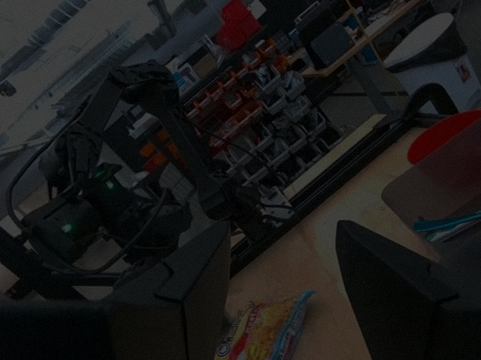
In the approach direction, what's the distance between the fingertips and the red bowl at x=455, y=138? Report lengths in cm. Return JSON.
{"answer_cm": 28.5}
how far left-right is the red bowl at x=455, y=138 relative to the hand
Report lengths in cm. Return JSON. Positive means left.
{"left_cm": -23.0}
